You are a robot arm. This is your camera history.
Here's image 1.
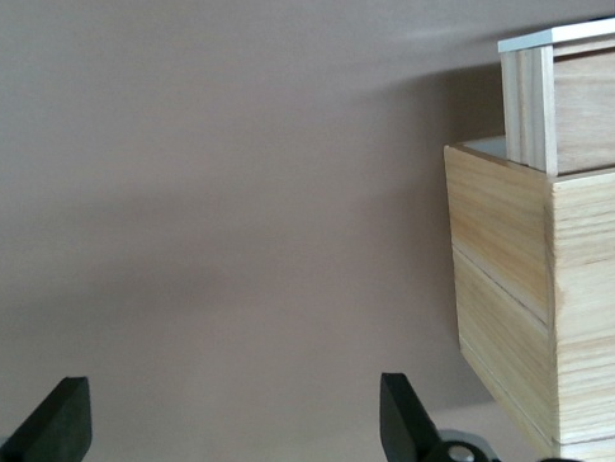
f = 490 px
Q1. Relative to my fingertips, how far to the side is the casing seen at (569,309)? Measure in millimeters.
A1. The arm's lateral step to align the jaws with the casing seen at (569,309) is 223 millimetres right.

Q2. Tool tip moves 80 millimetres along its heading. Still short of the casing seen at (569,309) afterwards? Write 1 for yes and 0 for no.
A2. 1

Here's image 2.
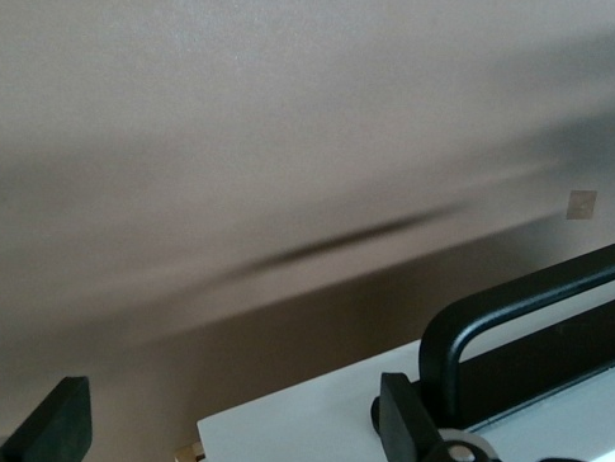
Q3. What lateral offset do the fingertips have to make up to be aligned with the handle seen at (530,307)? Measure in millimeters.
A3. To line the gripper up with the handle seen at (530,307), it needs to move 100 millimetres right.

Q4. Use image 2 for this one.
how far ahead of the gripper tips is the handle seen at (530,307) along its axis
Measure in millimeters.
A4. Moving straight along its axis, the tool tip reaches the level of the handle seen at (530,307) after 5 millimetres.

